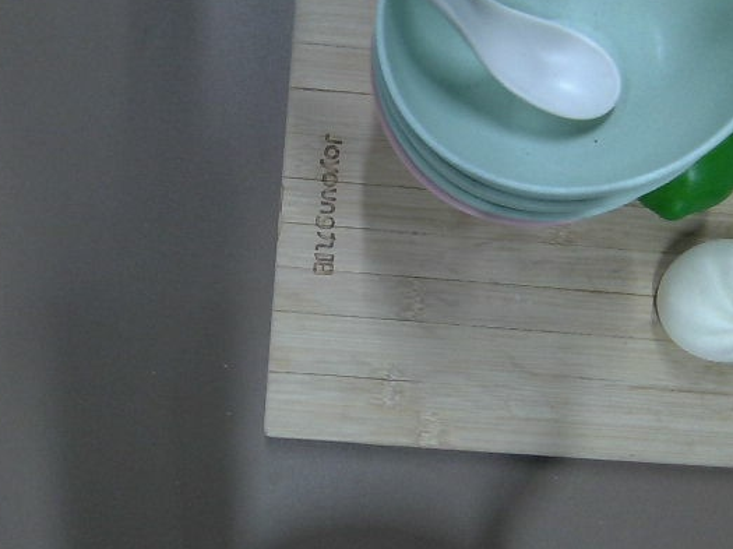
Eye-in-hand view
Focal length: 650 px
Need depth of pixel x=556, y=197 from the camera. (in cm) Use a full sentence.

The distance from the camera to pixel x=556, y=197 comes out to 22.1 centimetres.

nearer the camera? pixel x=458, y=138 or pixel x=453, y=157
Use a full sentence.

Measured from the camera, the closer of pixel x=458, y=138 and pixel x=453, y=157 is pixel x=453, y=157.

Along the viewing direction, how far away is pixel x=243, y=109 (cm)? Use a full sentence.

The camera is separated from pixel x=243, y=109 by 33.6 centimetres.

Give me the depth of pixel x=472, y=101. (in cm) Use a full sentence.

The z-distance from the camera to pixel x=472, y=101 is 27.9 centimetres.

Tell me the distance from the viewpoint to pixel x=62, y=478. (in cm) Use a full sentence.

Seen from the camera, pixel x=62, y=478 lies at a depth of 32.9 centimetres.

